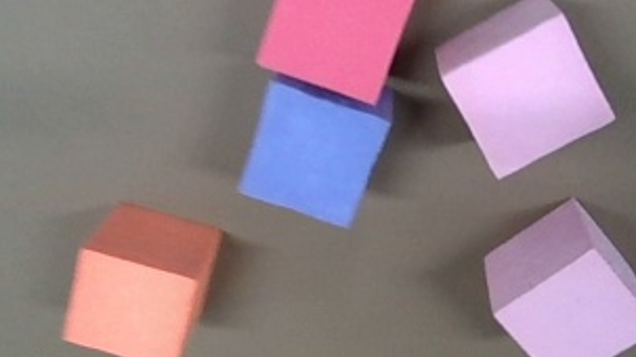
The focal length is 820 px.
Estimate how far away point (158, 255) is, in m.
0.440
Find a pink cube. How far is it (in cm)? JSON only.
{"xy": [345, 1], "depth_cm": 37.7}
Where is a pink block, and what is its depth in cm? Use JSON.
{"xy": [521, 85], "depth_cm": 38.6}
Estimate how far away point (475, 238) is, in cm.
47.7
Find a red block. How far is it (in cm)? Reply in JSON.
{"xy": [143, 269], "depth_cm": 42.8}
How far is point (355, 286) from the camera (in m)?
0.490
